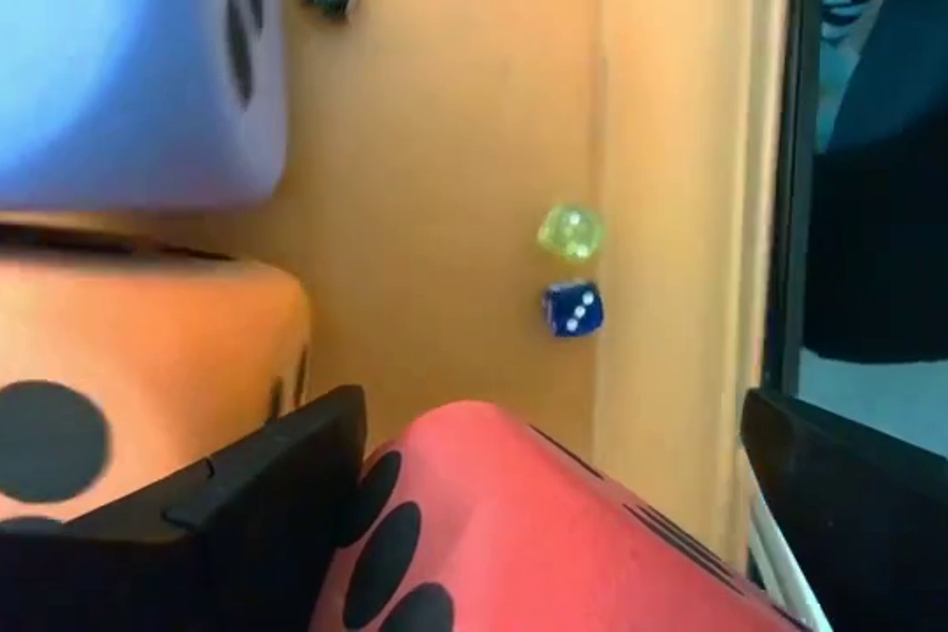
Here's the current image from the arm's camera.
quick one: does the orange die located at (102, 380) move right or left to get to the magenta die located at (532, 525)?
right
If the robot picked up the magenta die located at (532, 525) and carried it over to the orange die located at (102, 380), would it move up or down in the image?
up
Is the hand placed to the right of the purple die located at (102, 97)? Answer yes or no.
yes
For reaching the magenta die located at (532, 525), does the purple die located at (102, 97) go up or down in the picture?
down
